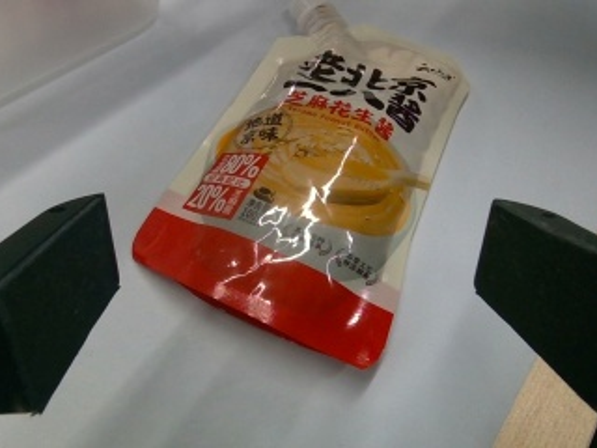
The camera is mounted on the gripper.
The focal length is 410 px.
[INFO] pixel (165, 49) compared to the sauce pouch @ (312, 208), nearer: The sauce pouch @ (312, 208).
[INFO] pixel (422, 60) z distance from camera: 19.4 centimeters.
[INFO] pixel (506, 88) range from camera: 21.1 centimeters.
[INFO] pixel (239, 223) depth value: 13.5 centimeters.
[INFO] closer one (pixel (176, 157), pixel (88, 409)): Pixel (88, 409).
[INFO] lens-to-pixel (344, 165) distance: 14.8 centimeters.
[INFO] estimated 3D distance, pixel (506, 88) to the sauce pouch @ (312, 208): 13.9 centimeters.
